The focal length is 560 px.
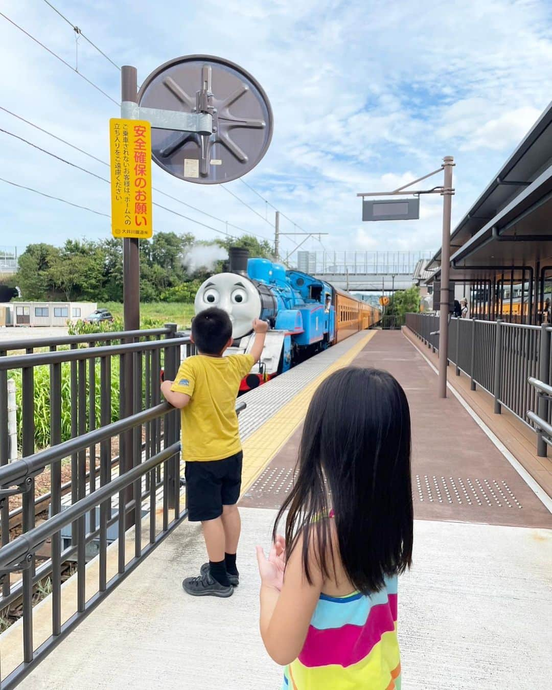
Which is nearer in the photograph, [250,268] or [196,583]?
[196,583]

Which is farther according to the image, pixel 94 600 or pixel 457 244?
pixel 457 244

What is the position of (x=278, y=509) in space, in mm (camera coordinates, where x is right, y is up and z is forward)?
(16, -1146, 3920)

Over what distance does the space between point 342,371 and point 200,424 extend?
65.2 inches

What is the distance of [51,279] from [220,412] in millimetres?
43827

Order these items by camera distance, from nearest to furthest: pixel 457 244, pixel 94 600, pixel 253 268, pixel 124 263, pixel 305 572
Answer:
pixel 305 572
pixel 94 600
pixel 124 263
pixel 253 268
pixel 457 244

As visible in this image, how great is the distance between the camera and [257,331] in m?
3.04

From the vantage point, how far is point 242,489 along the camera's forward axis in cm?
431

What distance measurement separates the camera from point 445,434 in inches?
243

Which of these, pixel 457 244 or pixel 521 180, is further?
pixel 457 244

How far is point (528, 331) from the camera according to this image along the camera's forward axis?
5754 millimetres

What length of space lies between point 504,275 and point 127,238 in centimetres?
1683

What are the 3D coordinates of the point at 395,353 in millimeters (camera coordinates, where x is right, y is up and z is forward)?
(3564, -267, 16781)

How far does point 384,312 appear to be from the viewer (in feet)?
207

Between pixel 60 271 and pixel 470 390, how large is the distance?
38.9m

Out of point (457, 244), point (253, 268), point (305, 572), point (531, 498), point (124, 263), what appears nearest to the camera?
point (305, 572)

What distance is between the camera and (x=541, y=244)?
9773 millimetres

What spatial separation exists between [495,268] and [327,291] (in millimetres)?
6385

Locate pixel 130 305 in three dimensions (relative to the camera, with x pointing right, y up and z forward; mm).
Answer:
(-915, 245, 3523)

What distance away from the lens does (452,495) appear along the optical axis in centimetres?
421

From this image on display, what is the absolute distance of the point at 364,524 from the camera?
1188 mm

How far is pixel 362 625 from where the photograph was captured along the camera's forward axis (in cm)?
121

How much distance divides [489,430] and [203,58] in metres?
4.83
